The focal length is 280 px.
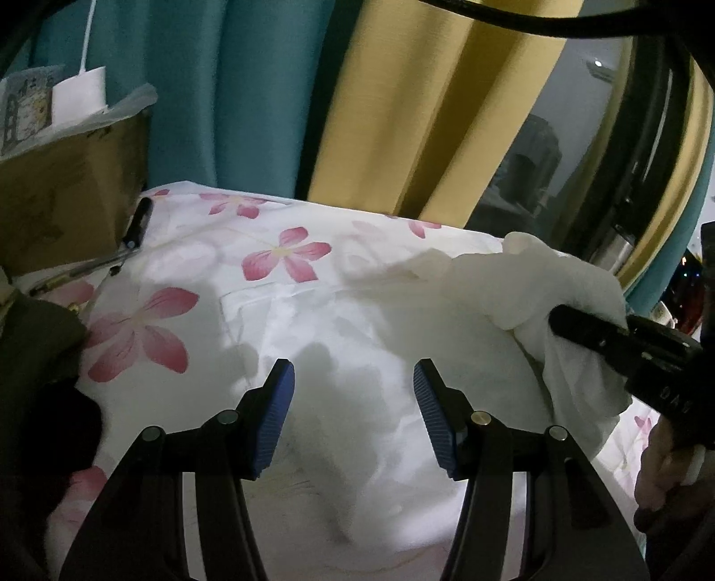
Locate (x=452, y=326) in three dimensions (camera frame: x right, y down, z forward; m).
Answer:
(0.094, 0.031, 0.253)

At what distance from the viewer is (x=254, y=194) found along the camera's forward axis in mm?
332

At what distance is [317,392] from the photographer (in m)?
0.174

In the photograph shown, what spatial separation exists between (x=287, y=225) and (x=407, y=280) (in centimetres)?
15.0

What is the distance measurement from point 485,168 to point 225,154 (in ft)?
1.191

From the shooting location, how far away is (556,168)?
73.4 cm

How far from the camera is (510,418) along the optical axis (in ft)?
0.613

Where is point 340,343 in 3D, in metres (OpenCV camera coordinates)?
(-0.011, 0.038, 0.208)

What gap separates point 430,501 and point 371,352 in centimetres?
11.9

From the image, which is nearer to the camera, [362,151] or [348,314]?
[348,314]

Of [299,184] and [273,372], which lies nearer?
[273,372]

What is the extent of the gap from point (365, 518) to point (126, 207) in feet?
1.175

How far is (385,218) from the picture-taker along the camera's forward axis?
1.296 ft

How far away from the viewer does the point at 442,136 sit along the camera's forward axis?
339 mm

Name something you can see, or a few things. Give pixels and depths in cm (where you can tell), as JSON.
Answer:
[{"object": "cardboard box", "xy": [67, 197]}, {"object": "bunched cloth", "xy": [527, 282]}, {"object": "white garment", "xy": [358, 358], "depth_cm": 20.2}, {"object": "flowered sheet", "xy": [286, 255], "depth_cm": 27.0}]

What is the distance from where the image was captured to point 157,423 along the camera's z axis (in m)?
0.121

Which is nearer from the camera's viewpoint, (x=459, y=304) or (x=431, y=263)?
(x=459, y=304)

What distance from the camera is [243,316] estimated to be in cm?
20.1
